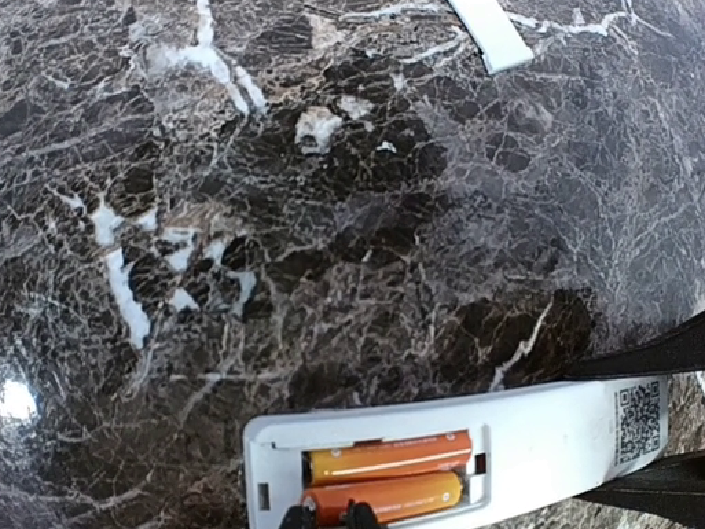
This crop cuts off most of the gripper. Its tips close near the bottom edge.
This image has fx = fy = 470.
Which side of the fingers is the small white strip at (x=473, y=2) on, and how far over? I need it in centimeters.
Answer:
5.8 cm to the right
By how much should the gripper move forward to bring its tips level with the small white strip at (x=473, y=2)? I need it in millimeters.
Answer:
127 mm
